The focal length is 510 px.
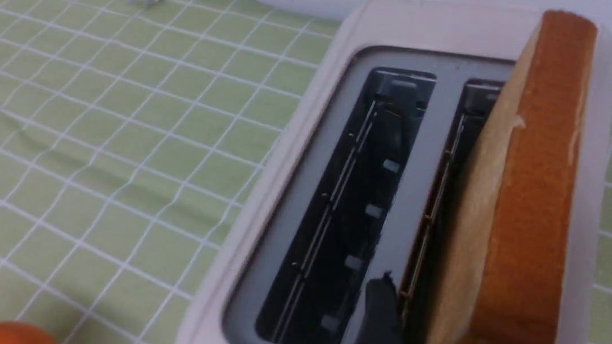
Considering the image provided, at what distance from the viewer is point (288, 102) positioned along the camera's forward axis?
18.82 inches

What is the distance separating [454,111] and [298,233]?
0.083 m

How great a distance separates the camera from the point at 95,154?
488 mm

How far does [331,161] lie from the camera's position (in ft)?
0.713

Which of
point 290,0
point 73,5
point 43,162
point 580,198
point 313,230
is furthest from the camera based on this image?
point 73,5

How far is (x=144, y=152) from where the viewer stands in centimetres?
47.7

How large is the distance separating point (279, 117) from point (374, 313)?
384mm

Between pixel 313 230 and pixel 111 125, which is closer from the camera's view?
pixel 313 230

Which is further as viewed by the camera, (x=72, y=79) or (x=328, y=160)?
(x=72, y=79)

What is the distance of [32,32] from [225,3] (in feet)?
0.816

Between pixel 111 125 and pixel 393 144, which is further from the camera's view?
pixel 111 125

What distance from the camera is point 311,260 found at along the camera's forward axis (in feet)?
0.665

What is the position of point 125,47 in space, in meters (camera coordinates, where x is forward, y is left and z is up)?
(0.580, 0.200, 0.138)

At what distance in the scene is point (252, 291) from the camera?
0.606 feet

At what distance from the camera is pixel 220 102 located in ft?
1.631

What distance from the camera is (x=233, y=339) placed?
0.574ft

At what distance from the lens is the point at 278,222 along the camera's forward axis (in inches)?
7.93

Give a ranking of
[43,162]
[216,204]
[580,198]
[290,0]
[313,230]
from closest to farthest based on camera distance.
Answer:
1. [580,198]
2. [313,230]
3. [216,204]
4. [43,162]
5. [290,0]

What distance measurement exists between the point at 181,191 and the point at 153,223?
0.035 metres

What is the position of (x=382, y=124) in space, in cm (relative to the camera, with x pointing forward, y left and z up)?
(24.2, -3.6, 2.2)

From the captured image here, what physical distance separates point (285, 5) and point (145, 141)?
0.679ft

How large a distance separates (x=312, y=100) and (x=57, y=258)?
0.292 metres

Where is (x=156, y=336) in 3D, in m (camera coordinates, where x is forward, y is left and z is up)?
(0.357, 0.104, -0.116)
